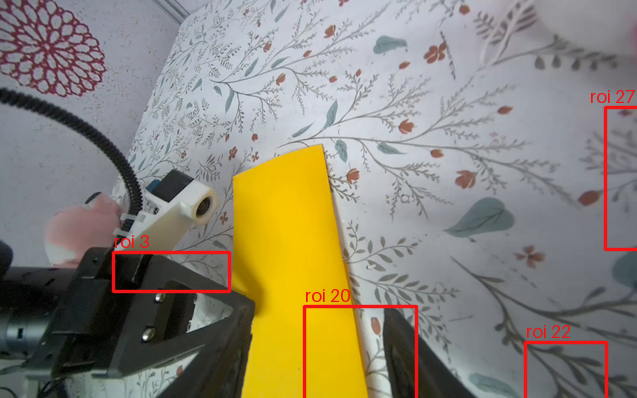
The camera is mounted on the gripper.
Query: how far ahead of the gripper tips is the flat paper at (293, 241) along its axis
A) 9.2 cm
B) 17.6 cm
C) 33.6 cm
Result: A)
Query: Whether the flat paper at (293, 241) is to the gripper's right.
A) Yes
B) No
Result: B)
